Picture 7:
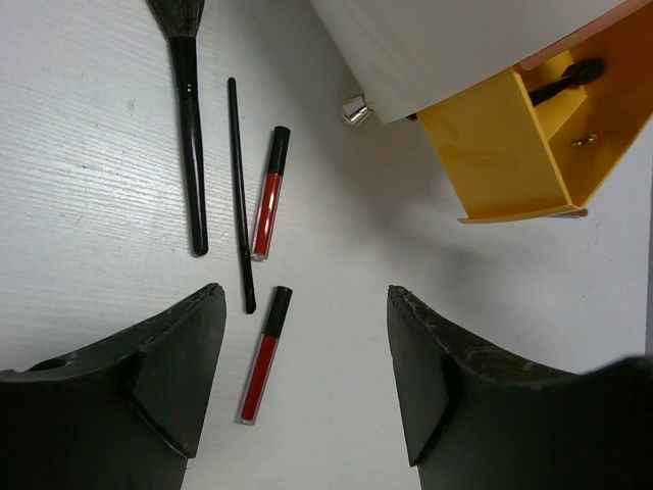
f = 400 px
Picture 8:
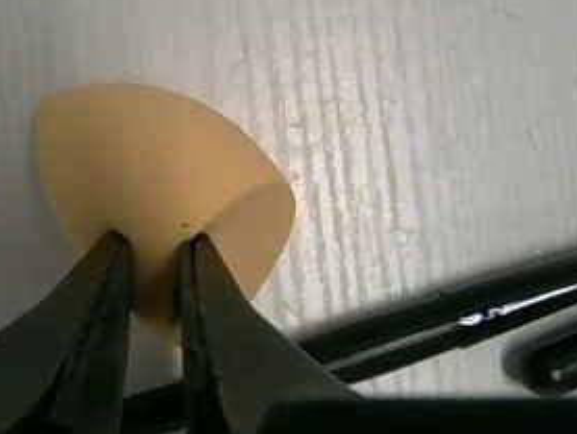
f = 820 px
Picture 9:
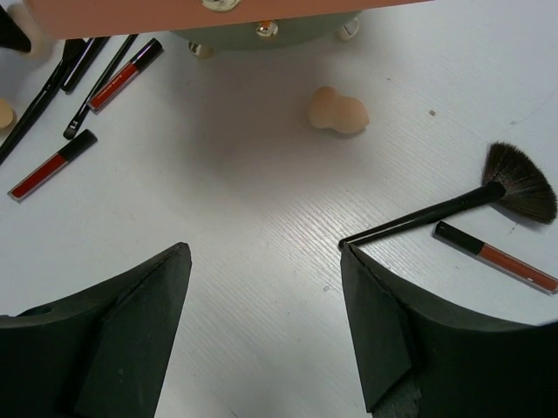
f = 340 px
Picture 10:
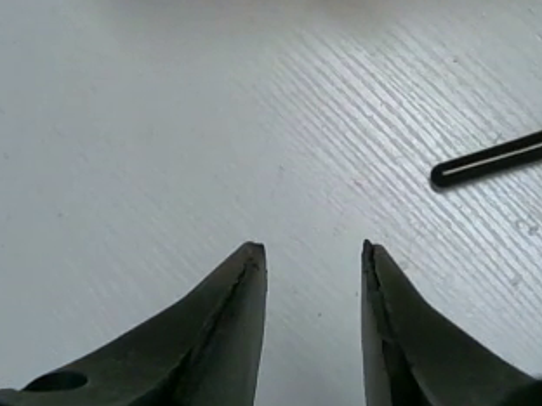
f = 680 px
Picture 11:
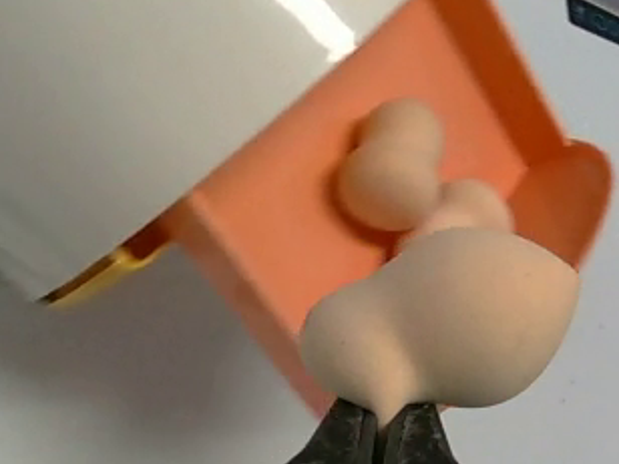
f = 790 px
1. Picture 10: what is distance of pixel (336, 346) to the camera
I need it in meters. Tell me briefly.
I'd estimate 0.281 meters.
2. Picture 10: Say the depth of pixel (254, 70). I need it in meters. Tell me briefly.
Roughly 0.303 meters from the viewpoint.
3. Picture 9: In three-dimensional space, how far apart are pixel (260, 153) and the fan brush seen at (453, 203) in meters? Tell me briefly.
About 0.183 meters apart.
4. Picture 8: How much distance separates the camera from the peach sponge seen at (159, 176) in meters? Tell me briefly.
Approximately 0.148 meters.
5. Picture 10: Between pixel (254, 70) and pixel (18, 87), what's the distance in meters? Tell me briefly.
roughly 0.111 meters
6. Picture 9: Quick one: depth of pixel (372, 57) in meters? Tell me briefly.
Around 0.350 meters.
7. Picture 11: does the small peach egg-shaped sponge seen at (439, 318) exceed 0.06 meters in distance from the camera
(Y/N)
Y
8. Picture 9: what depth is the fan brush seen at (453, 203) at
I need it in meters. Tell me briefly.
Estimated at 0.296 meters.
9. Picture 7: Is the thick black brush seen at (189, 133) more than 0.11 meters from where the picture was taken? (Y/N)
Y
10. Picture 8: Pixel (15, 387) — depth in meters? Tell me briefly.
Roughly 0.078 meters.
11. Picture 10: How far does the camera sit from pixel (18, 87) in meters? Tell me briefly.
Depth: 0.324 meters.
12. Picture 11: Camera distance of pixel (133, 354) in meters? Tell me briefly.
0.438 meters, roughly.
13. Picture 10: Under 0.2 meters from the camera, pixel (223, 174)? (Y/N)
N
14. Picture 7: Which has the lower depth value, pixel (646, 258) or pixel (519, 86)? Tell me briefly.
Pixel (519, 86) is closest.
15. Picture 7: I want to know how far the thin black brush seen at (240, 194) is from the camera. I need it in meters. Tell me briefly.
Roughly 0.299 meters from the viewpoint.
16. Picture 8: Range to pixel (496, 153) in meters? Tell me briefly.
Its depth is about 0.183 meters.
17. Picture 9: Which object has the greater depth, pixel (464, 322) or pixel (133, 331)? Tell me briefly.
Pixel (133, 331) is more distant.
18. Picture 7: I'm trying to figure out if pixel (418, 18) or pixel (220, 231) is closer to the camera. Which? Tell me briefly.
Looks like pixel (418, 18).
